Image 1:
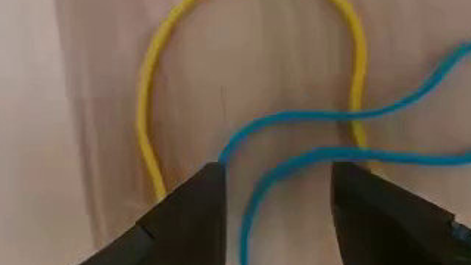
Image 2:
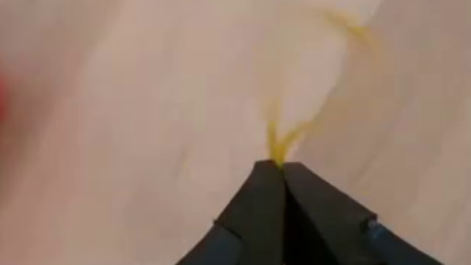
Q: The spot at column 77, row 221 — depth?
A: 191 mm
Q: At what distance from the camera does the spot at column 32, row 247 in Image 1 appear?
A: 115 mm
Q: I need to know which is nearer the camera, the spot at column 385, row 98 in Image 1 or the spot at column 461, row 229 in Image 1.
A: the spot at column 461, row 229 in Image 1
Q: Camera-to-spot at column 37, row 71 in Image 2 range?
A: 198 mm
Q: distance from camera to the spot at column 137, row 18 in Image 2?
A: 197 mm
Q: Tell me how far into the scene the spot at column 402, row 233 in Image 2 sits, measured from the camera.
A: 182 mm
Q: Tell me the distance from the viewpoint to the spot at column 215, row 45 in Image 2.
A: 194 mm
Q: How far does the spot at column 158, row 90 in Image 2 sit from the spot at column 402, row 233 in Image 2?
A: 110 mm
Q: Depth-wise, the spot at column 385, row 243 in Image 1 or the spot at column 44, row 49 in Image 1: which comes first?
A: the spot at column 385, row 243 in Image 1
